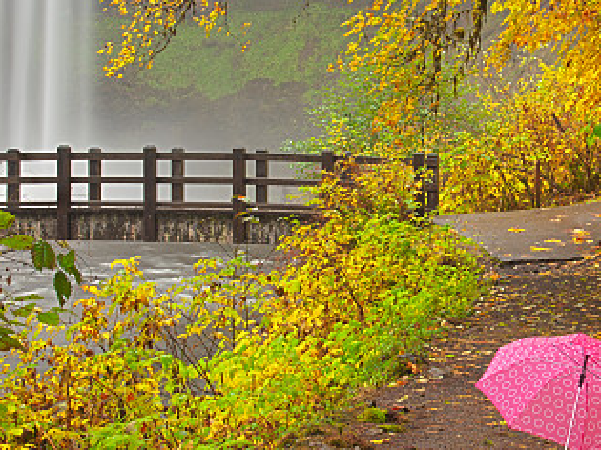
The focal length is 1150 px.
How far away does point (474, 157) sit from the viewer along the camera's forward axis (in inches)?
690

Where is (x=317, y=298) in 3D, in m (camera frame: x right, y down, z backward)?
(0.15, 0.61, -9.65)

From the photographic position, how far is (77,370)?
563 cm

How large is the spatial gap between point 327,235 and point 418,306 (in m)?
2.38

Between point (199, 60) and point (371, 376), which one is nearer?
point (371, 376)

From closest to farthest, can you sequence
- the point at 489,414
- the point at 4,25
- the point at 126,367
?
the point at 126,367, the point at 489,414, the point at 4,25

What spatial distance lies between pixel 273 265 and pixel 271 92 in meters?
33.7

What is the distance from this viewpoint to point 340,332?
856 centimetres

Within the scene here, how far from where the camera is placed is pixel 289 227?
64.9ft

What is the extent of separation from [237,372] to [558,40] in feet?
14.7

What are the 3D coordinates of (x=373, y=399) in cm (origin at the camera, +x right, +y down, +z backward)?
(46, 108, -720)

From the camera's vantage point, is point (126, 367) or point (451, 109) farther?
point (451, 109)

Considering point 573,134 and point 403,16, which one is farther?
point 573,134

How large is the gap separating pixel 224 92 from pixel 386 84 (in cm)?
4033

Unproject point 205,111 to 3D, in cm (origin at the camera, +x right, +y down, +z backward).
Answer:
(-409, -494, -5071)

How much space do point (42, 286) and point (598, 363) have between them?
1196cm

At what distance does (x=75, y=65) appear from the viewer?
51832mm

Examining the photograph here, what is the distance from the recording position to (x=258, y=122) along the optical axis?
4948 cm

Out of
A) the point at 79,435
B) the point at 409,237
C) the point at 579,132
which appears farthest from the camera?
the point at 579,132

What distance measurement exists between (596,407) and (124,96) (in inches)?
1897

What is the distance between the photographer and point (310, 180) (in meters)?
21.5

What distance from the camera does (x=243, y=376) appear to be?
708cm

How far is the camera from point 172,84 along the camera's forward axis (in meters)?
51.2
